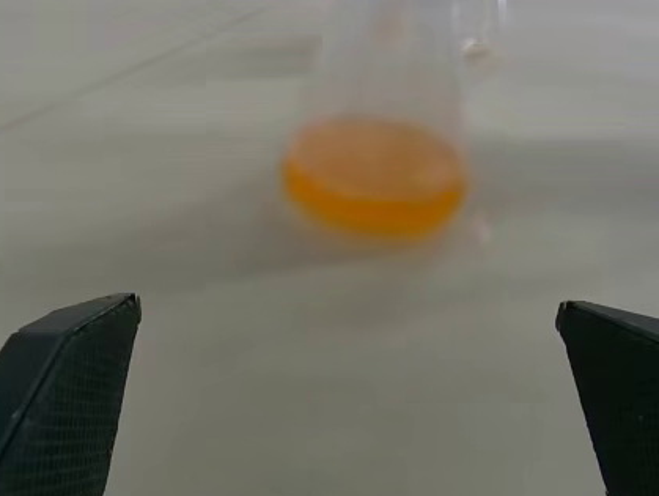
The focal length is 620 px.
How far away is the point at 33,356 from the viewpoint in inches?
2.69

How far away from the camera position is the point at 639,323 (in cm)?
8.4

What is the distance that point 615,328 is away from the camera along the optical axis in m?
0.086

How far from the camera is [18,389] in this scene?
63 mm

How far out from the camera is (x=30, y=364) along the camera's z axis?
67 millimetres

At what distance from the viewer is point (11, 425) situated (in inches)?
2.32

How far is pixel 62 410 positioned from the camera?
0.068 metres
